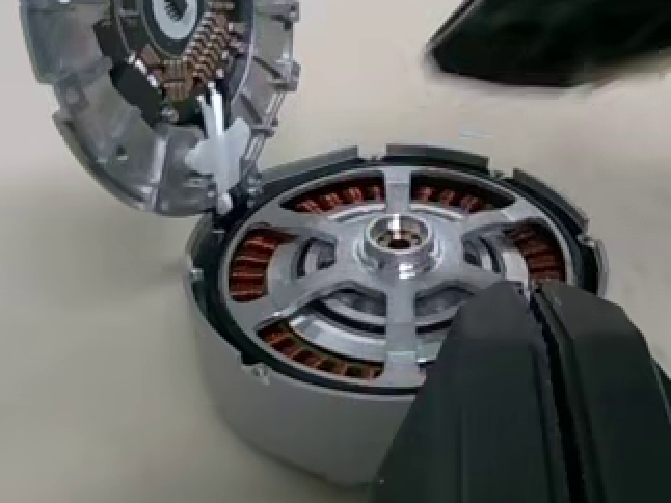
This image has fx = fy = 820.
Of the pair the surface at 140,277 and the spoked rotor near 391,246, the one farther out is the surface at 140,277.
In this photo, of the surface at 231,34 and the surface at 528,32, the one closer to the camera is the surface at 528,32.
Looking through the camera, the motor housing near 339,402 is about 0.146 meters away.
